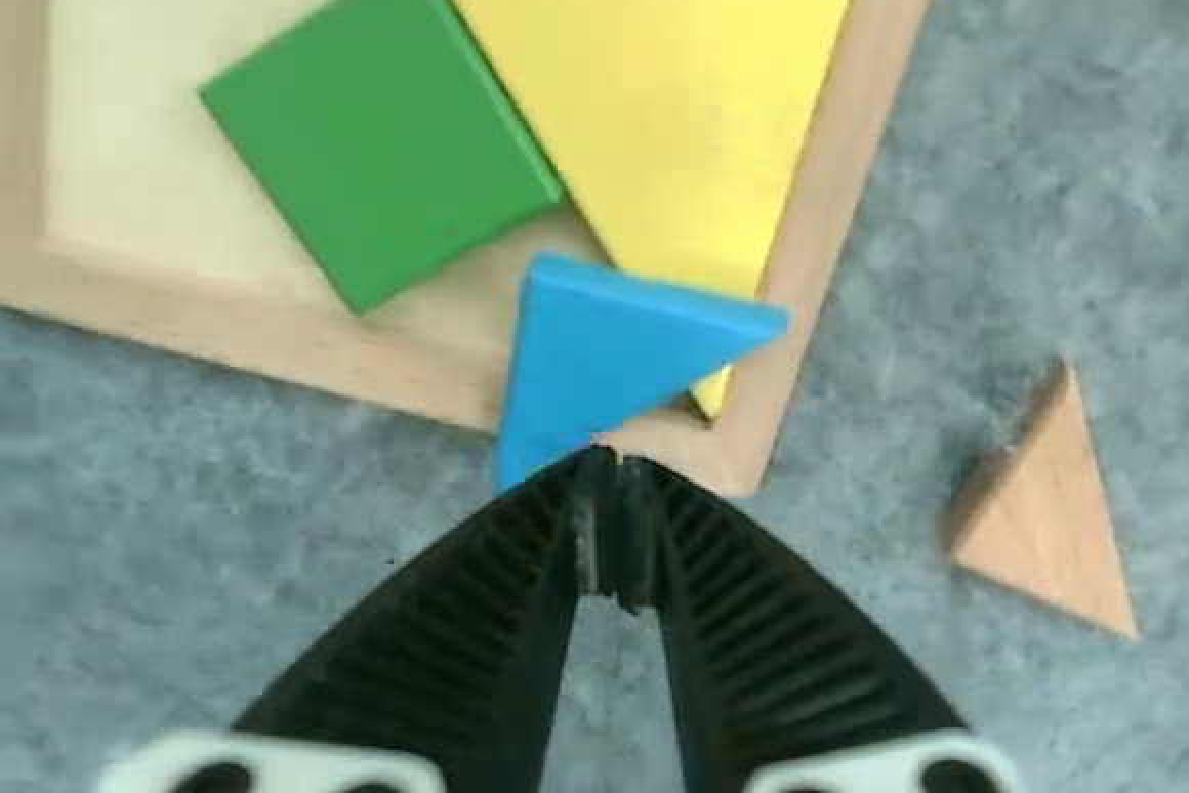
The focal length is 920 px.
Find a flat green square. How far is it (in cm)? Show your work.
Location: (378, 128)
Opposite edges: (309, 16), (454, 257)
Size in pixels = sqrt((454 - 309)**2 + (257 - 16)**2) = 281 px
Actual size ~ 3.5 cm
Distance from the camera = focal length * actual size / size in pixels = 920 * 3.5 / 281 = 11.5 cm
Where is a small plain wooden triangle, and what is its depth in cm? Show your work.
Location: (1046, 517)
Opposite edges: (949, 533), (1106, 497)
Size in pixels = sqrt((1106 - 949)**2 + (533 - 497)**2) = 161 px
Actual size ~ 2.3 cm
Distance from the camera = focal length * actual size / size in pixels = 920 * 2.3 / 161 = 13.1 cm
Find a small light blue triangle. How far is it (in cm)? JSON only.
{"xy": [603, 353], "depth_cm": 12.4}
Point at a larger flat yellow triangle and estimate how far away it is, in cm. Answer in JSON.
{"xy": [677, 15], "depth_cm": 11.5}
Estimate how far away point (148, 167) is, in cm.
12.8
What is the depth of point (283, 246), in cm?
13.2
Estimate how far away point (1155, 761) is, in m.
0.163
